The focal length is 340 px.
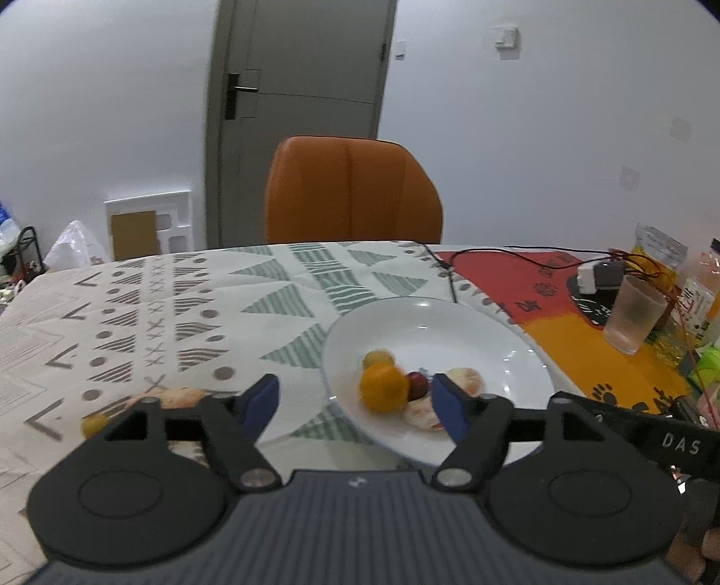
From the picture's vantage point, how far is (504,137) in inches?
36.14

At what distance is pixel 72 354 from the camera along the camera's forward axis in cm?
23.9

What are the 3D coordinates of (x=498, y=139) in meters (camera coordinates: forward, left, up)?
(0.939, -0.464, 0.529)

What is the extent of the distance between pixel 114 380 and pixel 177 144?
1.440 metres

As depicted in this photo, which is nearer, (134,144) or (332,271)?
(332,271)

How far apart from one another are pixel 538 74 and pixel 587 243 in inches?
20.72

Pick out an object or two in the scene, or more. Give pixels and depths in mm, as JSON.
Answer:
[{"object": "white plate", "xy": [495, 333], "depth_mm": 320}]

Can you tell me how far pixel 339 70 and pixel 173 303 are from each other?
153.7cm

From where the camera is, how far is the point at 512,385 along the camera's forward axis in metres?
0.279

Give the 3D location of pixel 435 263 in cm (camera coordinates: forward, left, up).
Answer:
(50.6, -12.1, 5.7)

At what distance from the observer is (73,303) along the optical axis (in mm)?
305

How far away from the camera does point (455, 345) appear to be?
1.068 feet

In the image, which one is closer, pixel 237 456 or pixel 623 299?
pixel 237 456

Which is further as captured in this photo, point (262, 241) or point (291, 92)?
point (262, 241)

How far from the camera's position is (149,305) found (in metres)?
0.327

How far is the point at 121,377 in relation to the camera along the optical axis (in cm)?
23.2

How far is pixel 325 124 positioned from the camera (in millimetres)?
1499

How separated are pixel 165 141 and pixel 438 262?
1411 millimetres
